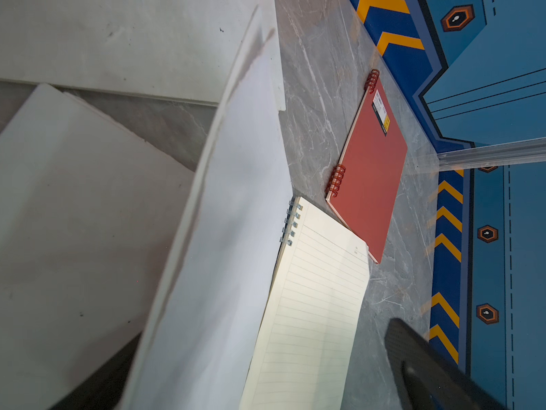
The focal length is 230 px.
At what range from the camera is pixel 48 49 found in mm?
128

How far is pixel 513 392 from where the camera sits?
0.507m

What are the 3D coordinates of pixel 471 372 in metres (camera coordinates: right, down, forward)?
(0.496, 0.390, 0.561)

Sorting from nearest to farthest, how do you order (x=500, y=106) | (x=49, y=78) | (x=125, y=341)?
(x=49, y=78), (x=125, y=341), (x=500, y=106)

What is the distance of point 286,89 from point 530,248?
0.725m

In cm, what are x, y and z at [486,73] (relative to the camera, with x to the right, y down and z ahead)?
(43.1, -24.8, 44.6)

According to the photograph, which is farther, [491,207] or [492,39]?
[491,207]

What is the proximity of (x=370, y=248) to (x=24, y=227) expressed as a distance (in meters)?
0.393

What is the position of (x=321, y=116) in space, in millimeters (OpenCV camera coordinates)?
(64, -109, 299)

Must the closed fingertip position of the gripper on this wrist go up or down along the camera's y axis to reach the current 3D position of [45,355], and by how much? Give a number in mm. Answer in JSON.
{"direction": "down", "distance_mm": 28}

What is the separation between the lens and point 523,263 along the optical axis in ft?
1.807

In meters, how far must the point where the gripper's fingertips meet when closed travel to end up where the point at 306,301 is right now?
0.188

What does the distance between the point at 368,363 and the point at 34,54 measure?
0.490 meters

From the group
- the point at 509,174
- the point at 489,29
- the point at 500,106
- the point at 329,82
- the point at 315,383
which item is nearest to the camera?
the point at 315,383

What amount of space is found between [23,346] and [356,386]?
1.271ft

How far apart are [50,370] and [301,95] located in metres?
0.298

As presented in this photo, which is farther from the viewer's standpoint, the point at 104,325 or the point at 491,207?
the point at 491,207

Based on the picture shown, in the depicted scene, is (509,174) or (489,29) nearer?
(489,29)

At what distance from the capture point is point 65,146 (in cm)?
13.6

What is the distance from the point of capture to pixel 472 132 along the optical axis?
60.6 cm

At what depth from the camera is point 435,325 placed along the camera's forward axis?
0.635 m

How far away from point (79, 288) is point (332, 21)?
397 millimetres

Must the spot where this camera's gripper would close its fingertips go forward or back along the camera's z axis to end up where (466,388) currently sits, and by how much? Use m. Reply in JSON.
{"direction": "back", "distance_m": 0.033}

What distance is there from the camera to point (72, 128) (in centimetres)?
13.7

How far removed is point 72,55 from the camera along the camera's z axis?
134mm

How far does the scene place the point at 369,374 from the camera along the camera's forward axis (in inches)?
14.67

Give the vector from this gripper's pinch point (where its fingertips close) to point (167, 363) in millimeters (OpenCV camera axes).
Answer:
(-46, 11, -1)
